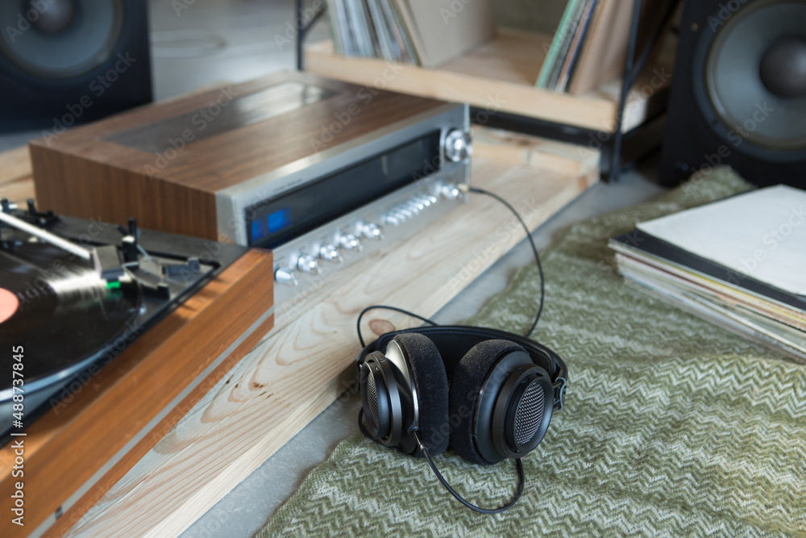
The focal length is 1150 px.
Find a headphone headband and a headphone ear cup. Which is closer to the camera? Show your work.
Headphone headband: at (472, 336), depth ≈ 108.7 cm
Headphone ear cup: at (428, 390), depth ≈ 97.4 cm
Compare the depths: 97.4 < 108.7
Answer: headphone ear cup
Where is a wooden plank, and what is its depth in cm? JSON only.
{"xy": [501, 82], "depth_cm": 175.8}
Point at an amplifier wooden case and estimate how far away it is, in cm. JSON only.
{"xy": [210, 150], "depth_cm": 122.9}
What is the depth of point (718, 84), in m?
1.575
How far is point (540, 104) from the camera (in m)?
1.726
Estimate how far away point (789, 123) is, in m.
1.529
